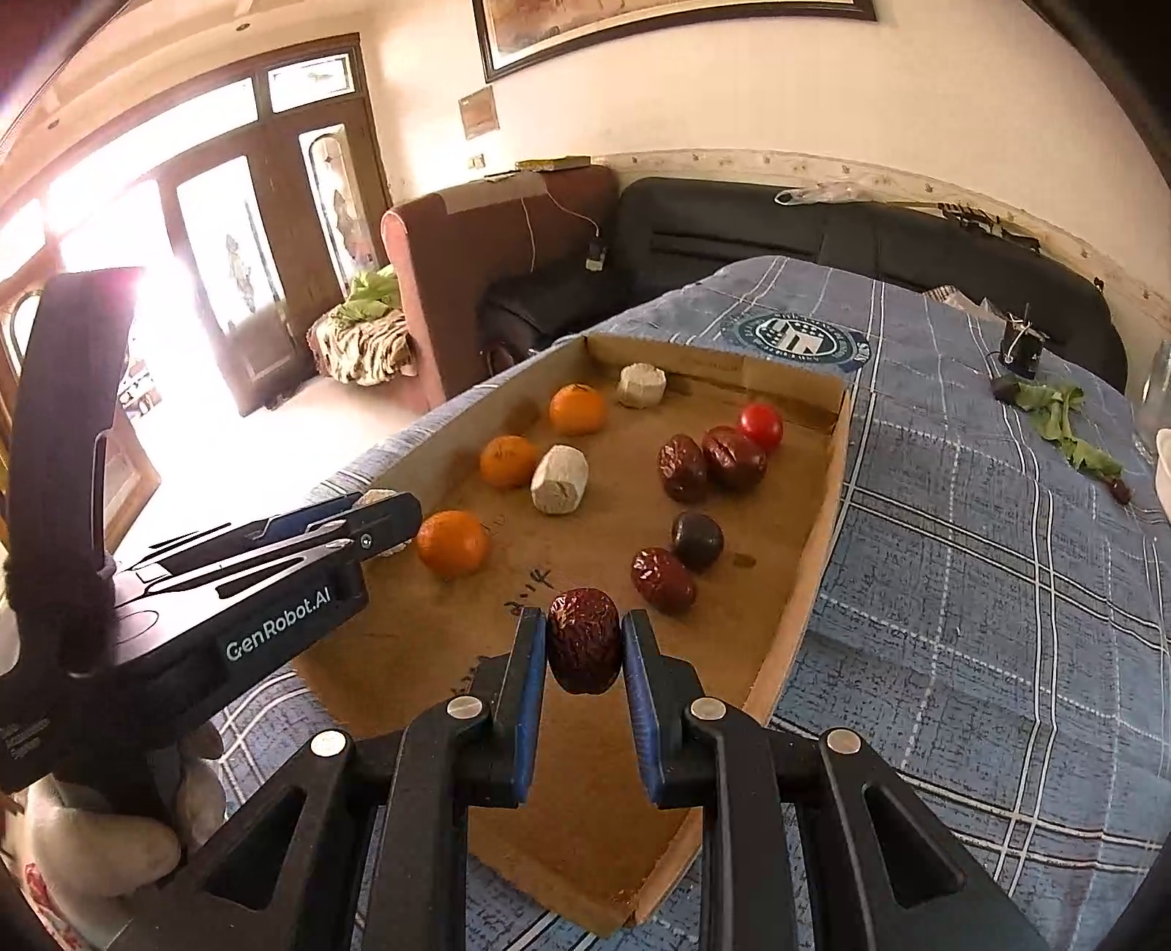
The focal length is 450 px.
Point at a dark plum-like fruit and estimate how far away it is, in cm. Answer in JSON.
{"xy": [698, 540], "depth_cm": 19.2}
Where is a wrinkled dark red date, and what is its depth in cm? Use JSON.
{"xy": [583, 641], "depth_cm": 11.2}
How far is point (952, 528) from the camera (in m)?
0.20
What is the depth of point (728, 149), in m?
1.22
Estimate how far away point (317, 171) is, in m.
2.10
